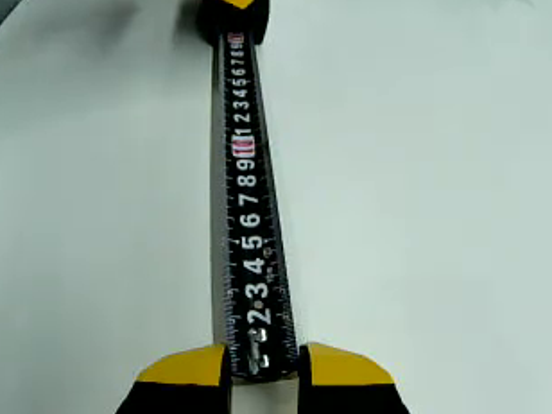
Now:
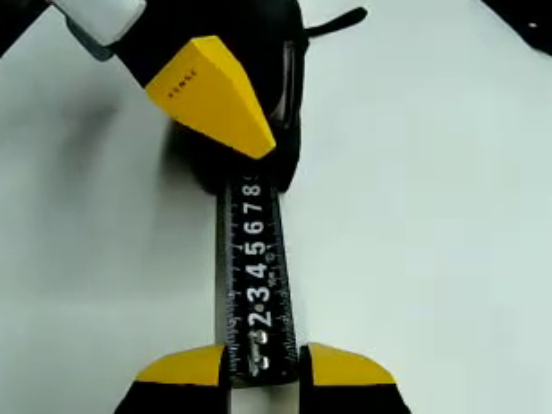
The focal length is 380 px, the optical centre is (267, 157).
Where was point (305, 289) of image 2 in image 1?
[273, 96]
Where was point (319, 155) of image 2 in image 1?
[284, 29]
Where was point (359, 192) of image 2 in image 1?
[312, 49]
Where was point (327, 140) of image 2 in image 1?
[290, 22]
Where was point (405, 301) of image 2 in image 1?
[345, 106]
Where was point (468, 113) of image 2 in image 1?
[403, 13]
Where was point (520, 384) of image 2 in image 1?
[443, 169]
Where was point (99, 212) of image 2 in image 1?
[128, 64]
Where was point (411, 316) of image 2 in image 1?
[349, 114]
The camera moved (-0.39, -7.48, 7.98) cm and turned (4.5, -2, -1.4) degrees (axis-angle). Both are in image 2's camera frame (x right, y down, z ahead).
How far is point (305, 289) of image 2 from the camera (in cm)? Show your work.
Match in image 1: (273, 96)
Lens distortion: too large to triangulate
Depth: about 15.2 cm
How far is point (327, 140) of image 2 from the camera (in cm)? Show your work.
Match in image 1: (290, 22)
Lens distortion: too large to triangulate
Depth: about 21.7 cm
